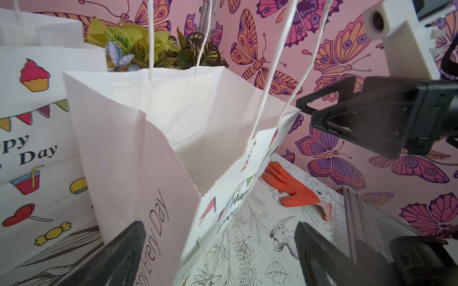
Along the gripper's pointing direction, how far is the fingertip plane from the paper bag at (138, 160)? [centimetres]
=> 3.6 centimetres
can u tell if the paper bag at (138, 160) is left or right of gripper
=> Left
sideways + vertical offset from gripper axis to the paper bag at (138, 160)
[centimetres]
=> Left 6.1 centimetres / up 2.2 centimetres
